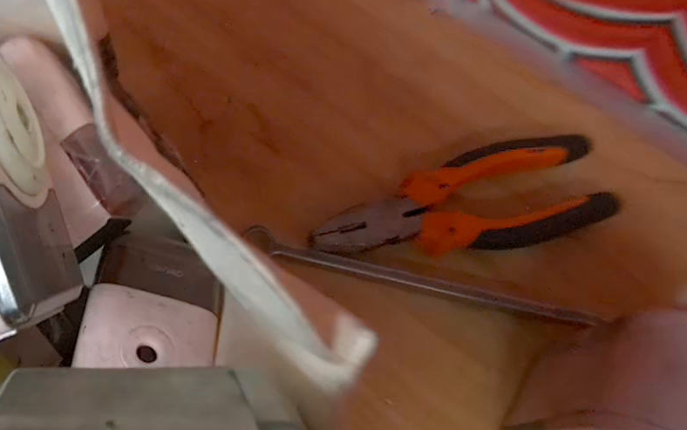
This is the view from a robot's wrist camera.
From the camera, how far is the point at (683,349)? Give it in inches. Reply in plain English.
=> The camera is 10.8 inches from the point at (683,349).
From the camera, how far is the point at (445,262)? Give it in inches. Reply in plain English.
=> The camera is 14.0 inches from the point at (445,262).
From the camera, how far is the point at (561,379)? Give it in inches. Reply in plain English.
=> The camera is 12.1 inches from the point at (561,379).
From the camera, how far is the point at (404,189)? Give it in inches. Reply in plain English.
=> The camera is 14.1 inches from the point at (404,189).
From the camera, how far is the point at (54,308)? Give it in inches. Reply in plain English.
=> The camera is 6.5 inches from the point at (54,308).
